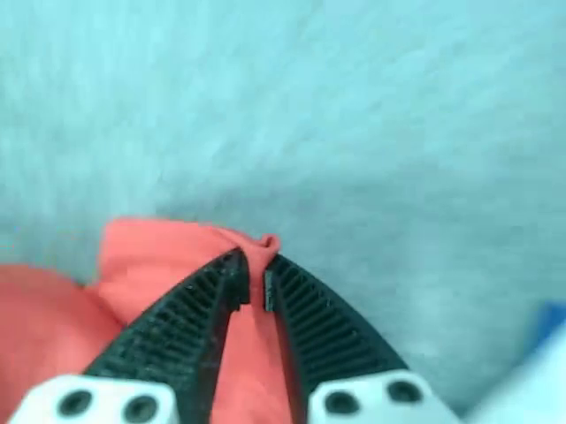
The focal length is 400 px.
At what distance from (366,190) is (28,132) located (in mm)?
160

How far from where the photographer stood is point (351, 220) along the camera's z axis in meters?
0.19

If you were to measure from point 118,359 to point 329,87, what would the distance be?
0.14m

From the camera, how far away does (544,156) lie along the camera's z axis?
18.7cm

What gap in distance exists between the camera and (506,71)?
183 mm

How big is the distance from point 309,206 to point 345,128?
0.04m

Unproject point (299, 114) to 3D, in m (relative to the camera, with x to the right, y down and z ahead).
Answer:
(0.010, -0.043, 0.186)

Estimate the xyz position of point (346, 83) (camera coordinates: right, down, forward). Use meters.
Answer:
(0.031, -0.057, 0.185)

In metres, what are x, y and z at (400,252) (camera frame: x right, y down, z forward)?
(0.058, 0.022, 0.192)

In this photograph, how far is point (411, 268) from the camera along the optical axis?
192 mm

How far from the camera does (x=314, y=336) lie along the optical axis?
0.10 meters

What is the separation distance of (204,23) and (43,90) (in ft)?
0.26

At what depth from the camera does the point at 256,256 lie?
0.14 m

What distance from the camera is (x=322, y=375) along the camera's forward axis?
8.4 centimetres

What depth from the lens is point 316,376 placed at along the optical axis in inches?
3.31

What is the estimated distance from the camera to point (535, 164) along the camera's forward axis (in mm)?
187

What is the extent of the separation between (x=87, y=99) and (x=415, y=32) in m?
0.15

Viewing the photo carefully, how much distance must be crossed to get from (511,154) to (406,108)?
0.05 m
